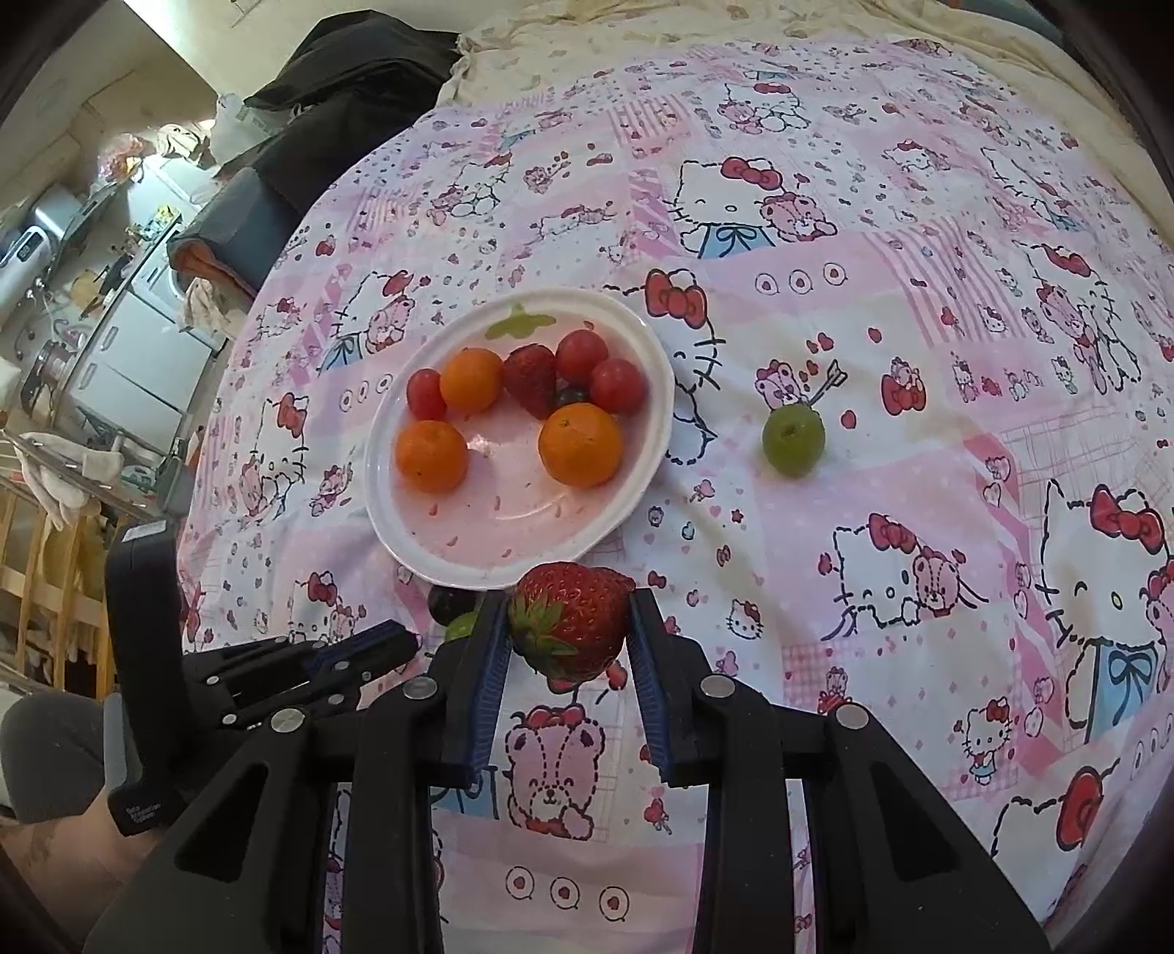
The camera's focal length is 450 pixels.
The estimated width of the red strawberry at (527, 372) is 32 mm.
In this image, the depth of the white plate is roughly 255 mm.
